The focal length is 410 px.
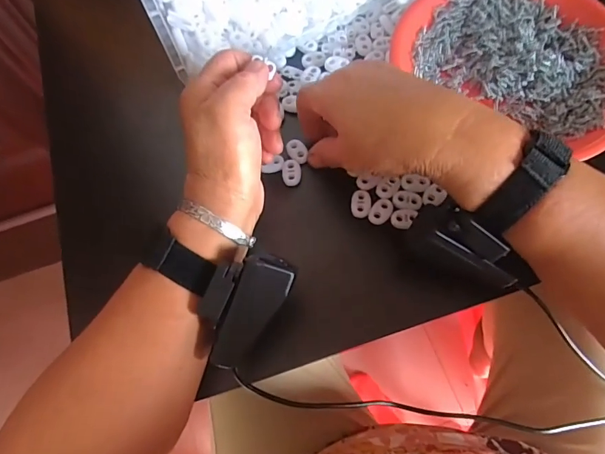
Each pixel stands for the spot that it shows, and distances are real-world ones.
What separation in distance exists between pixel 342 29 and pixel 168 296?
28.7 cm

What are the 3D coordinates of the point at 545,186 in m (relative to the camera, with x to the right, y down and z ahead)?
(0.132, -0.022, 0.225)

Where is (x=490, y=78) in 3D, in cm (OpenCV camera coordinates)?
(15.9, -12.6, 35.0)

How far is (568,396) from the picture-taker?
377 mm

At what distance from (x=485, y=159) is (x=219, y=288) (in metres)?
0.17

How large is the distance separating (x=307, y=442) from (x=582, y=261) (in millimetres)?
337

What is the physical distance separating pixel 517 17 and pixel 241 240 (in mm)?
314

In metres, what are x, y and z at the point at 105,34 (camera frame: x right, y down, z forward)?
(-0.254, -0.249, 0.532)

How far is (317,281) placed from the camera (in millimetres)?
323

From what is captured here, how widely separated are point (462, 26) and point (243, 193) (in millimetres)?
263

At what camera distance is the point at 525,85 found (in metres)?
0.34

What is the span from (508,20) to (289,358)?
34.2 cm

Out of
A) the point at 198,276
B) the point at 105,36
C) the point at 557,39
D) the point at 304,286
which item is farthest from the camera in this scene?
the point at 105,36

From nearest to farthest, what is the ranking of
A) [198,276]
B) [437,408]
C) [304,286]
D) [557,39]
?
1. [198,276]
2. [304,286]
3. [557,39]
4. [437,408]

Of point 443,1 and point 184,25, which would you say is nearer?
point 184,25

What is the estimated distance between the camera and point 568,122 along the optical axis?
1.081 ft

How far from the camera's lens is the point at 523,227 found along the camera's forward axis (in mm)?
237

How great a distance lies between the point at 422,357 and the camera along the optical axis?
987 mm

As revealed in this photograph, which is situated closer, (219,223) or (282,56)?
(219,223)

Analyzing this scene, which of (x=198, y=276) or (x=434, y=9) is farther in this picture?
(x=434, y=9)

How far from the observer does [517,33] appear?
13.90 inches

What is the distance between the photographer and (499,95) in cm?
34.8

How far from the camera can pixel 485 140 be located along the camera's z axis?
0.23 m
